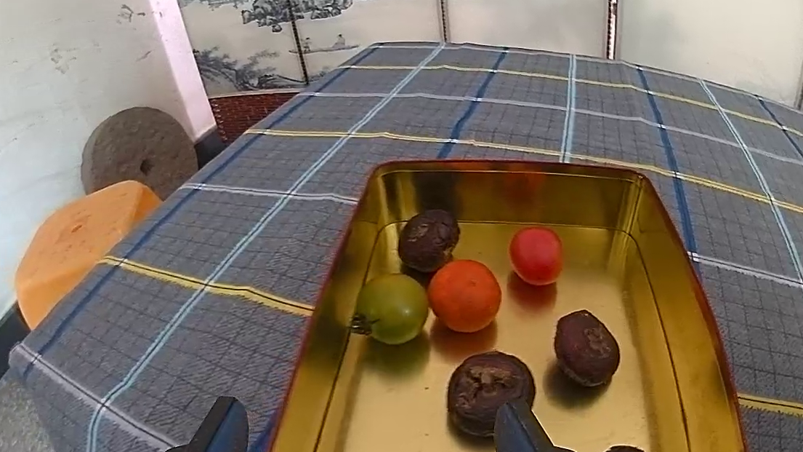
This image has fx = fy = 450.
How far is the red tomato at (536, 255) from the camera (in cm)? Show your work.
True span ≈ 3.3 cm
Opposite edges: (536, 227), (536, 286)
Span in the image = 286 − 227 = 59 px
Distance from the camera = focal length × true span / span in the image = 450 × 3.3 / 59 = 25.2 cm
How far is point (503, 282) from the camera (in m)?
0.253
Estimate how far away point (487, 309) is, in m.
0.217
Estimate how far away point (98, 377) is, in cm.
24.6
